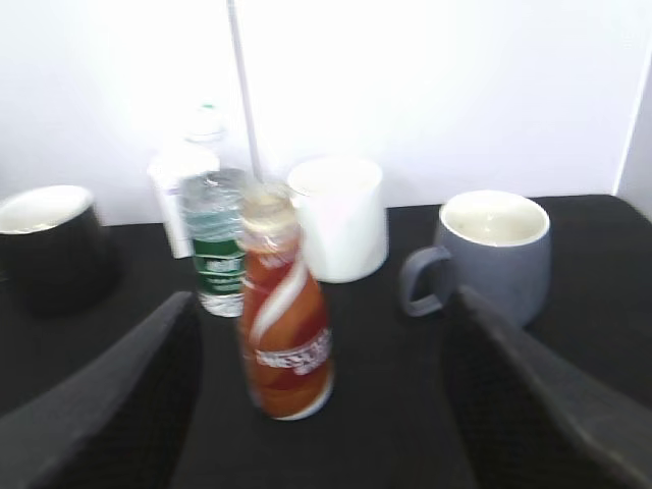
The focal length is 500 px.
Point <331, 256> sits 40.9cm from the camera.
From the lens, point <605, 71> is about 51.8cm away.
The scene depth at the white mug at <338, 216> is 40.4cm.
